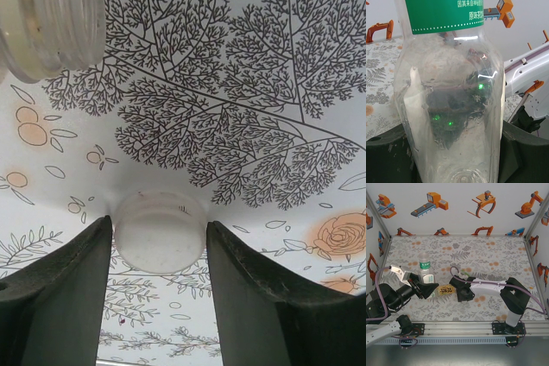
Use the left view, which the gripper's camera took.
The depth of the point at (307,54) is 11.2 centimeters.
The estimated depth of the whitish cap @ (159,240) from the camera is 13.6 centimeters.
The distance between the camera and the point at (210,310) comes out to 19.0 centimeters.
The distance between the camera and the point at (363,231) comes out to 15.7 centimeters.
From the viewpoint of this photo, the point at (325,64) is 11.4 centimeters away.
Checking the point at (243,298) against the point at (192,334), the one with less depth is the point at (243,298).
